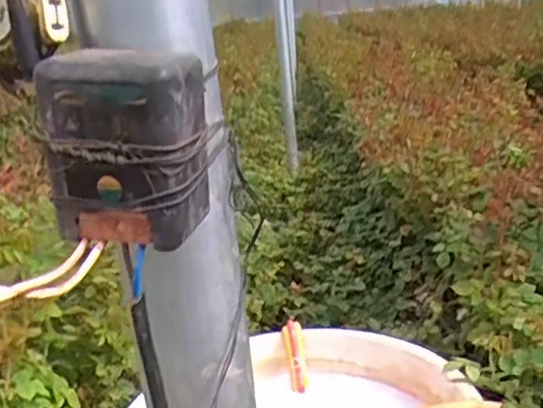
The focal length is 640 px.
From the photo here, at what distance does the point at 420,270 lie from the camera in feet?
8.584

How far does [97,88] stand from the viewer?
0.295 meters

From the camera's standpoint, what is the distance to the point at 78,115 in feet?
0.992

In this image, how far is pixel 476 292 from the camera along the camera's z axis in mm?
1506

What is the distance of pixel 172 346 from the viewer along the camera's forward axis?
387mm

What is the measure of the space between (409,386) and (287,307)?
1329 mm

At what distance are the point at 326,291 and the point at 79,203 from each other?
249.1 centimetres

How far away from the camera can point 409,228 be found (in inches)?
101.47

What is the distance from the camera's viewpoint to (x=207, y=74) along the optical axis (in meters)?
0.375

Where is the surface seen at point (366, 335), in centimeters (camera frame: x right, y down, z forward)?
(24.7, 34.3, 166.1)

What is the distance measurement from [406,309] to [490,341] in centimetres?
145.8

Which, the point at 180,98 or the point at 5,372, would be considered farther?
the point at 5,372

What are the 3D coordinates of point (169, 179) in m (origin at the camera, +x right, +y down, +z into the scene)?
(-0.047, -0.011, 0.301)

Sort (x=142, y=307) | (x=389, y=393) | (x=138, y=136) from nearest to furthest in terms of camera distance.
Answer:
(x=138, y=136) → (x=142, y=307) → (x=389, y=393)

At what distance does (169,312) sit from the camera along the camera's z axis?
0.379 metres

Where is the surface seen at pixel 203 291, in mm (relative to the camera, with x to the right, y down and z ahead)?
(-41, 52, 390)

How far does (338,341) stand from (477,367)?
2.109 ft

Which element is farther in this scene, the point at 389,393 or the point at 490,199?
the point at 490,199

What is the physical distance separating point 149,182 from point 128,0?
0.108 metres

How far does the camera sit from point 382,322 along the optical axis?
2340 mm

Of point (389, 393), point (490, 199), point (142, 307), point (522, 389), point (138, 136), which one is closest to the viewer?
point (138, 136)

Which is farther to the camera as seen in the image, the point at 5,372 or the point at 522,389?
the point at 5,372

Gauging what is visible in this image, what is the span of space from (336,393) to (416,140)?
1357mm
